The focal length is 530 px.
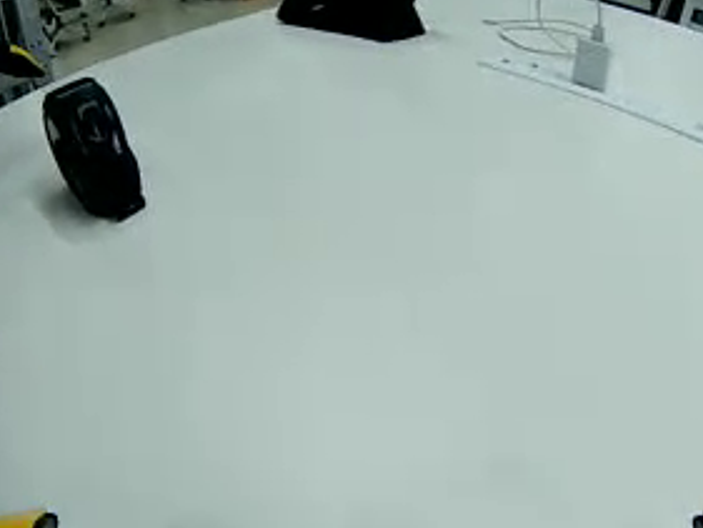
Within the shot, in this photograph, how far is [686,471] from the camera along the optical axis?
180mm

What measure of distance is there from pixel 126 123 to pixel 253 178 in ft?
0.647

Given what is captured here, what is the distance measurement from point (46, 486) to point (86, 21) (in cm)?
476.5

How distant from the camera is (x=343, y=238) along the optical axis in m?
0.312

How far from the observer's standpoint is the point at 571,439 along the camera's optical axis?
0.201 m

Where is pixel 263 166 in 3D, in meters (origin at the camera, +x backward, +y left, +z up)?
(-0.387, 0.065, 0.073)

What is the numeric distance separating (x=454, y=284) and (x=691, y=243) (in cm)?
17.2

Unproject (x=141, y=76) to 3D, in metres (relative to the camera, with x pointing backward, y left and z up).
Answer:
(-0.593, 0.260, 0.233)

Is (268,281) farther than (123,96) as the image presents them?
No

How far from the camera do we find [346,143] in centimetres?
41.0

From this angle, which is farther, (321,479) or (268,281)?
(268,281)

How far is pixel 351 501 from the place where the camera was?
186 millimetres

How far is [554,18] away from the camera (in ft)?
2.550

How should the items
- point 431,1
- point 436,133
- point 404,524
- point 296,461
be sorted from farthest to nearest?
point 431,1
point 436,133
point 296,461
point 404,524

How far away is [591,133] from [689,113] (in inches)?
6.54

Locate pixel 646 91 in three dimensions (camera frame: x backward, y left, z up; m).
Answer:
(-0.513, -0.333, 0.198)

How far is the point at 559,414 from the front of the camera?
211 mm

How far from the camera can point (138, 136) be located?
448 millimetres

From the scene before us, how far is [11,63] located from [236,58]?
0.284 metres

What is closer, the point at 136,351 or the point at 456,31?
the point at 136,351

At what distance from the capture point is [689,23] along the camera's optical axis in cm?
225.4

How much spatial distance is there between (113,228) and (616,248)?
32.5 cm

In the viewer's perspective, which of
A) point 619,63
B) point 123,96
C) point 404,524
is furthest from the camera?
point 619,63
